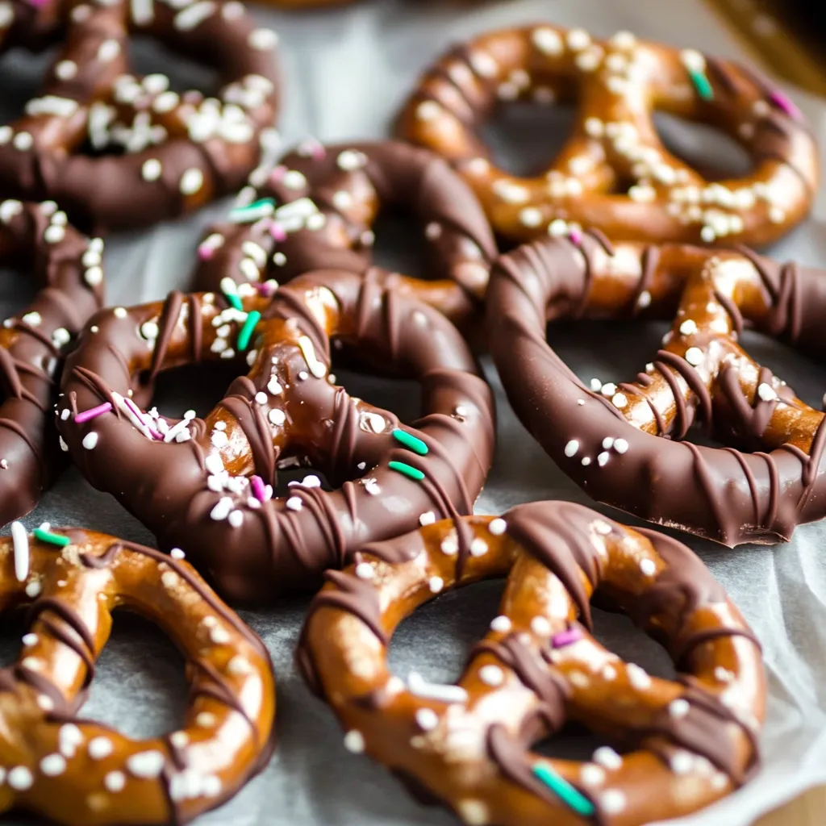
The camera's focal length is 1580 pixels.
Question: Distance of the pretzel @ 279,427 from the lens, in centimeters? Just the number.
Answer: 20.1

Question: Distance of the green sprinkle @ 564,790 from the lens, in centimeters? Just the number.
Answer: 16.7

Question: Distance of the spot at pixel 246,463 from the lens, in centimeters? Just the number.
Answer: 19.8

